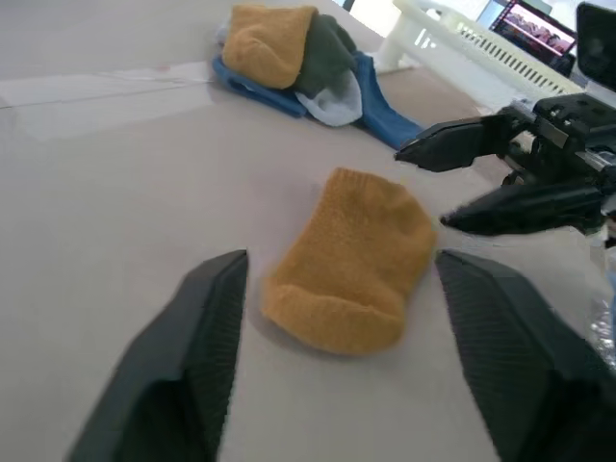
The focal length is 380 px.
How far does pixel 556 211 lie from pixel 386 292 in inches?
4.04

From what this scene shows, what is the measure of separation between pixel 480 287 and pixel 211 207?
0.559 feet

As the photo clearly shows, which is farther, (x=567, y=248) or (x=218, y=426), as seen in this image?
(x=567, y=248)

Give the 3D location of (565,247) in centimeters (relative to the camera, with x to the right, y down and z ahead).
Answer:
(26.5, 1.3, 38.9)

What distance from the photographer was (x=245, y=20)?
34.5 cm

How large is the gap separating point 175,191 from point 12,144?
3.33 inches

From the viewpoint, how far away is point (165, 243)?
19.0cm

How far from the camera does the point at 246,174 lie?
0.255 meters

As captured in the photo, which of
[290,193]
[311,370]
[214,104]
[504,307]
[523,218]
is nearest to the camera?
[504,307]

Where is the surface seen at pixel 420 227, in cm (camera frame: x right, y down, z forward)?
(7.4, -0.5, 25.3)

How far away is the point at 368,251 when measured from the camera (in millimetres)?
224

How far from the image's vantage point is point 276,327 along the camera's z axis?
0.584 ft

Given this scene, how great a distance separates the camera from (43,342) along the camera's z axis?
0.452ft

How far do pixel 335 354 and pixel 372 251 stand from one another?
7.0cm

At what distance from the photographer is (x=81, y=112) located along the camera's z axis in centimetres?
23.4

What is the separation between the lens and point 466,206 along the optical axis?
0.682 ft

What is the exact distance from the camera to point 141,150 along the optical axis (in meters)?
0.231

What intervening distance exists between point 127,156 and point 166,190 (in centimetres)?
3.4

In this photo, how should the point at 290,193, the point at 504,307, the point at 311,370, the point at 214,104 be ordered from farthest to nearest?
the point at 214,104, the point at 290,193, the point at 311,370, the point at 504,307

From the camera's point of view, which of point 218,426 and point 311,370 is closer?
point 218,426

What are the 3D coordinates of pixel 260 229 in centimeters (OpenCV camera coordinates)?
(-2.9, -0.3, 22.3)

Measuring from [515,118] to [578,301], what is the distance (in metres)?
0.185

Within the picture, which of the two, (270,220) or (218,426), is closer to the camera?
(218,426)
